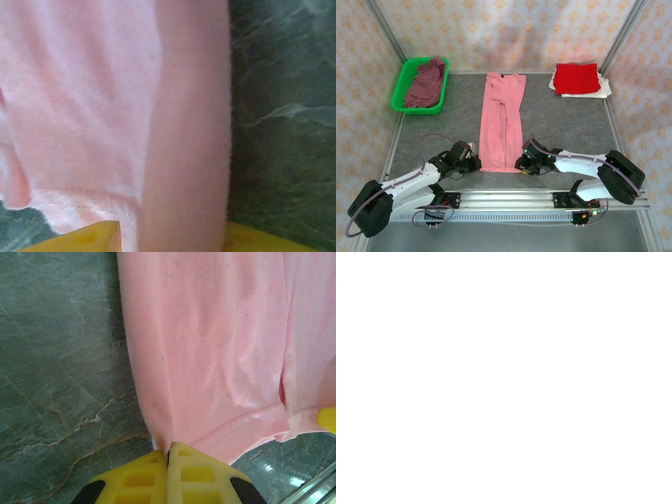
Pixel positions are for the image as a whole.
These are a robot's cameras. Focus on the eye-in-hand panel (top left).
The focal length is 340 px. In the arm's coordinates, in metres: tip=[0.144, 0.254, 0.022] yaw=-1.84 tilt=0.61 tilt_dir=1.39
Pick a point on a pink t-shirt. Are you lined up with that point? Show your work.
Pink t-shirt: pixel (72, 49)
Where the gripper would land if lowered straight down: (164, 235)
Gap right in the picture ~ -0.030 m
Gap up in the picture ~ 0.047 m
Picture right, in the arm's axes = (cos(yaw), sin(yaw)) = (cos(-1.84), sin(-1.84)) = (-0.266, -0.964)
Picture up, in the arm's axes = (-sin(yaw), cos(yaw)) = (0.964, -0.266)
Move = gap right * picture right + gap up * picture up = -0.030 * (-0.266, -0.964) + 0.047 * (0.964, -0.266) = (0.053, 0.016) m
New position = tip + move = (0.144, 0.254) + (0.053, 0.016) = (0.197, 0.270) m
Distance to move = sqrt(0.053**2 + 0.016**2) = 0.055 m
Lined up (within 0.02 m)? 0.055 >= 0.02, so no
